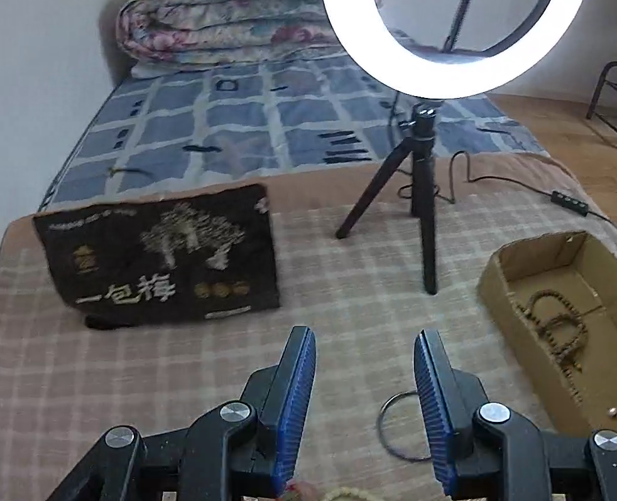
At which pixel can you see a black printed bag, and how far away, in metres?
(166, 253), 0.347 metres

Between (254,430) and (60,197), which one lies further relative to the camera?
(60,197)

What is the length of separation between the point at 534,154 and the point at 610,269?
356 millimetres

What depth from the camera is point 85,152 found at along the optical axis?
70.2cm

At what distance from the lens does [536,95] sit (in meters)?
1.710

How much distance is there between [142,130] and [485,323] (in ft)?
2.406

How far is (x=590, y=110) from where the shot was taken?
5.063ft

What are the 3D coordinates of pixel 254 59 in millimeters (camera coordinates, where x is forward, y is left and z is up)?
(1008, 169, 540)

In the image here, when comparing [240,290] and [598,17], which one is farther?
[598,17]

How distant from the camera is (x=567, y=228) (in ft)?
1.600

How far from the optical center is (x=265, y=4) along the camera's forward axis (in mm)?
896

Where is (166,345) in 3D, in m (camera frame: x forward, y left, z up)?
(0.375, 0.149, -0.098)

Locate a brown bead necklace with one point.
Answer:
(556, 332)

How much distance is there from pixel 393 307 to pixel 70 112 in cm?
78.9

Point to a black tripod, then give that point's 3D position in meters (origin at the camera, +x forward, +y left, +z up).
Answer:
(418, 184), at (0.380, -0.111, 0.067)

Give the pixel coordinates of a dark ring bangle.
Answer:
(399, 429)

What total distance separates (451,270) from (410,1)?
1.433 metres

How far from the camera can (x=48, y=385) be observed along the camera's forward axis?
329mm

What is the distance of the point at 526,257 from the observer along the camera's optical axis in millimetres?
397

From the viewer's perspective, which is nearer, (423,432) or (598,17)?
(423,432)

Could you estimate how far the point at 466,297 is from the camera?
41.1cm
